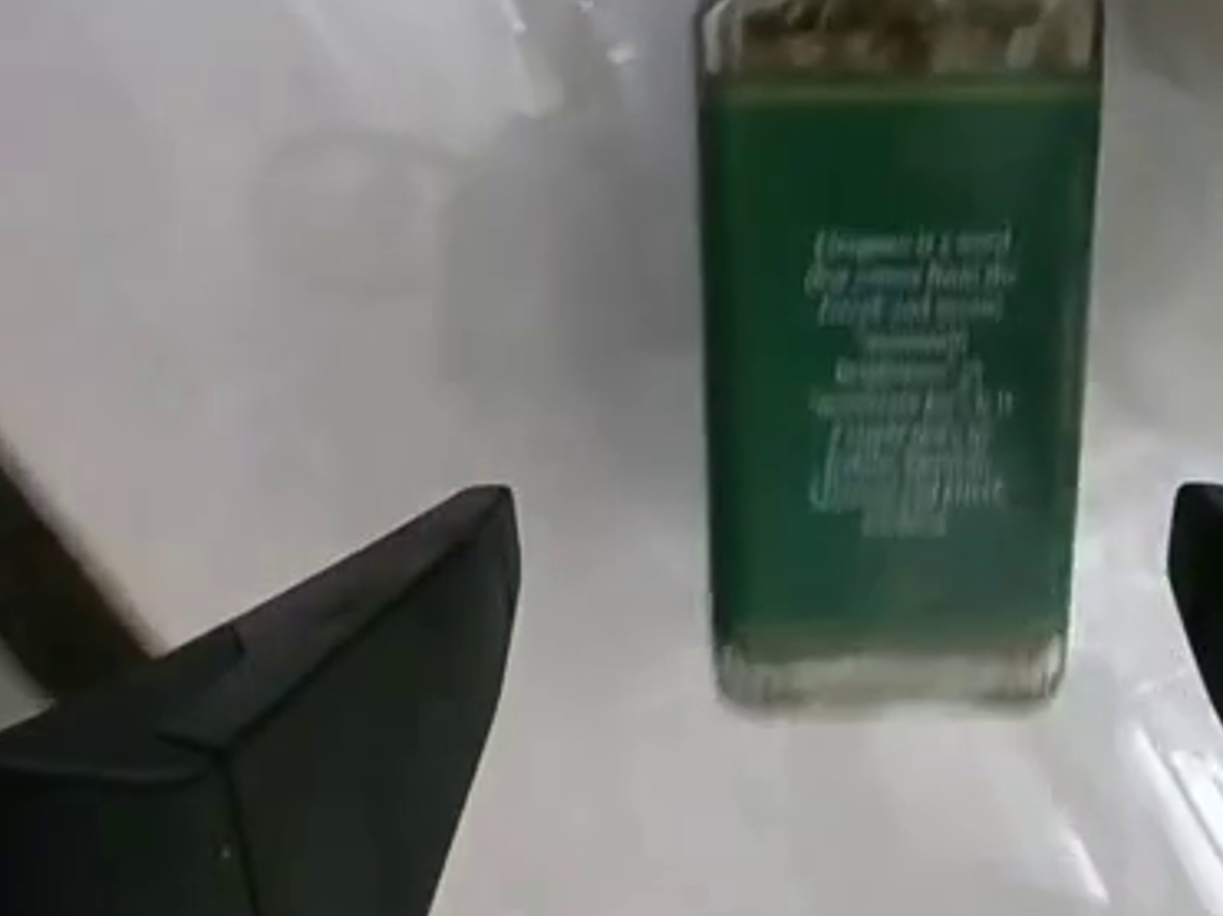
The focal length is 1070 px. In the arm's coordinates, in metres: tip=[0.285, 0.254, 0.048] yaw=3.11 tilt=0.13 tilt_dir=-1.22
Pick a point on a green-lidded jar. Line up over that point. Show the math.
Green-lidded jar: pixel (901, 24)
Spot straight below the gripper: (841, 385)
Offset right in the image ≈ 0.002 m
Offset up in the image ≈ 0.049 m
Image right, in the arm's axes = (cos(yaw), sin(yaw)) = (cos(3.11), sin(3.11)) = (-1.000, 0.032)
Image up, in the arm's axes = (-sin(yaw), cos(yaw)) = (-0.032, -1.000)
Move = offset right · image right + offset up · image up = 0.002 · (-1.000, 0.032) + 0.049 · (-0.032, -1.000) = (-0.004, -0.049) m
Goal = tip + move = (0.285, 0.254) + (-0.004, -0.049) = (0.281, 0.205) m
Distance to move = √((-0.004)² + (-0.049)²) = 0.049 m
Lined up before moving (within 0.02 m)? 0.049 ≥ 0.02, so no
